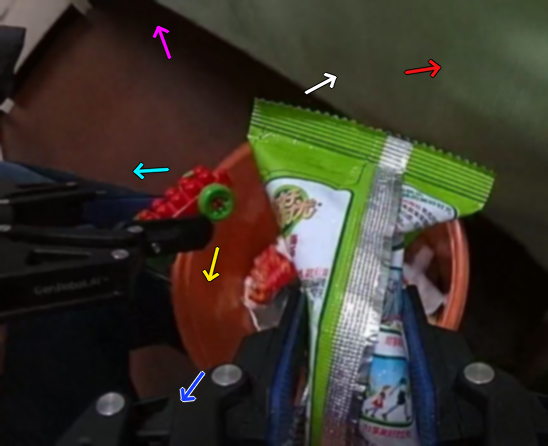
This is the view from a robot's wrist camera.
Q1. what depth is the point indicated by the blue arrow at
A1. Depth: 77 millimeters.

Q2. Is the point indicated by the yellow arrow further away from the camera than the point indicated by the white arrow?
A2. Yep.

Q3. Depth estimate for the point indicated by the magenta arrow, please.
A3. Around 1008 millimeters.

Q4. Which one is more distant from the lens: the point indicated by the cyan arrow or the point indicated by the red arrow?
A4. That would be the point indicated by the cyan arrow.

